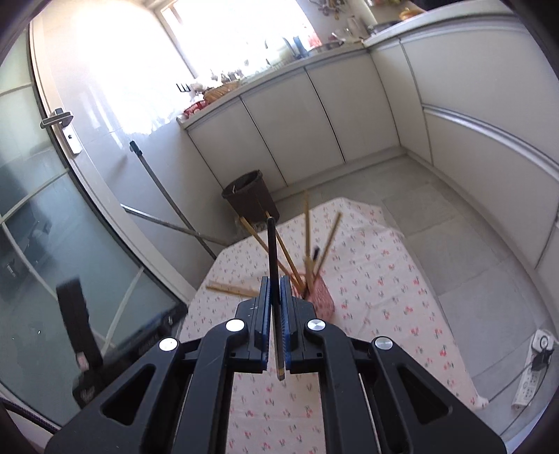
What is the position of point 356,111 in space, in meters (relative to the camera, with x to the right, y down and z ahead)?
(0.473, -0.698, 1.059)

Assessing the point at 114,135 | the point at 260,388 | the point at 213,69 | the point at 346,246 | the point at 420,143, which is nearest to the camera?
the point at 260,388

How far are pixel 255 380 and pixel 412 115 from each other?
1.226 m

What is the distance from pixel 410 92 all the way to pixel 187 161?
123.4 centimetres

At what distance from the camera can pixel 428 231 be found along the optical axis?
0.702m

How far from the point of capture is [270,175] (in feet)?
4.420

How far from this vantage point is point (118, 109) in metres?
0.652

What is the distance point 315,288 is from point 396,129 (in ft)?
4.125

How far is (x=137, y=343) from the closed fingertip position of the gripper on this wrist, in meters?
0.132

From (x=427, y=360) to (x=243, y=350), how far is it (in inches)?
13.13

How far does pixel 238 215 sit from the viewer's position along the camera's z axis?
127.2 centimetres

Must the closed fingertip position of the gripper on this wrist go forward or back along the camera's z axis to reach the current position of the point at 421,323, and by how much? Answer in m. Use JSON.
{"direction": "forward", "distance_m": 0.150}

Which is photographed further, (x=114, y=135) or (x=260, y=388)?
(x=114, y=135)

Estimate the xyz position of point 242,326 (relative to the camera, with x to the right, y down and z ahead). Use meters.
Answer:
(-0.012, 0.036, 0.075)

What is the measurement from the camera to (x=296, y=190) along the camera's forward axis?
55.49 inches

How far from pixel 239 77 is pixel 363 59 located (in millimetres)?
1032

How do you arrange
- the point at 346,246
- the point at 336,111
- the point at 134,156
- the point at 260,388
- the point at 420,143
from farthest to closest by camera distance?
the point at 336,111, the point at 420,143, the point at 134,156, the point at 346,246, the point at 260,388

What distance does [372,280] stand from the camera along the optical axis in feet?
1.318

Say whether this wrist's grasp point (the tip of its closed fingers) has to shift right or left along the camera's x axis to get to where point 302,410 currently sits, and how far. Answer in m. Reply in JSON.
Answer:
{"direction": "right", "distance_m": 0.042}

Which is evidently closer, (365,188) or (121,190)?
(121,190)

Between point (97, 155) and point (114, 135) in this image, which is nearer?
point (97, 155)

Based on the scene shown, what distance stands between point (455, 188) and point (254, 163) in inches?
45.28

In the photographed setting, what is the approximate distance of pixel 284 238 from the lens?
644 millimetres

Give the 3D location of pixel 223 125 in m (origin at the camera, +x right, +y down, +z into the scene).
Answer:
(-0.313, -0.628, 1.155)

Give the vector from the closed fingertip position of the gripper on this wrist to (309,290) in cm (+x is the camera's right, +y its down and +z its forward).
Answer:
(5.4, 6.0, 20.7)

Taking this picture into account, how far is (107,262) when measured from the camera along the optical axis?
17.06 inches

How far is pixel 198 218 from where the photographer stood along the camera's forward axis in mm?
1074
